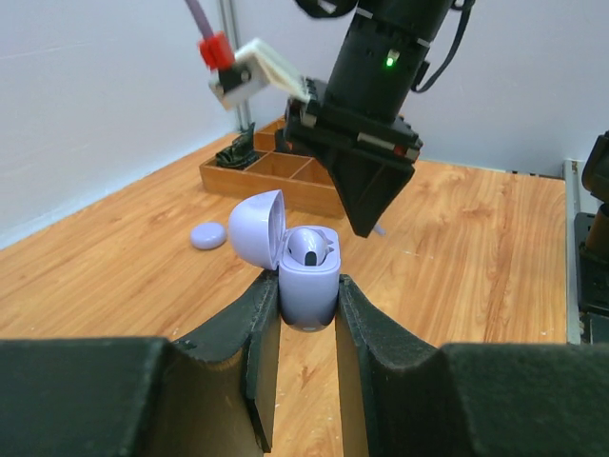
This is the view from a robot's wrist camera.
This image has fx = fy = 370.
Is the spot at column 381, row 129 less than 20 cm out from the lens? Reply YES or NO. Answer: NO
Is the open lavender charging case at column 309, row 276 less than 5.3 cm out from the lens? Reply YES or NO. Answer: NO
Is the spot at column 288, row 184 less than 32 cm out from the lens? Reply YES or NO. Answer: NO
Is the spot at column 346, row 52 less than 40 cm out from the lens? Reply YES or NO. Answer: YES
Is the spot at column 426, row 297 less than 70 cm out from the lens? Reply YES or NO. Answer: YES
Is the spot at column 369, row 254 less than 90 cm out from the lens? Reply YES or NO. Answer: YES
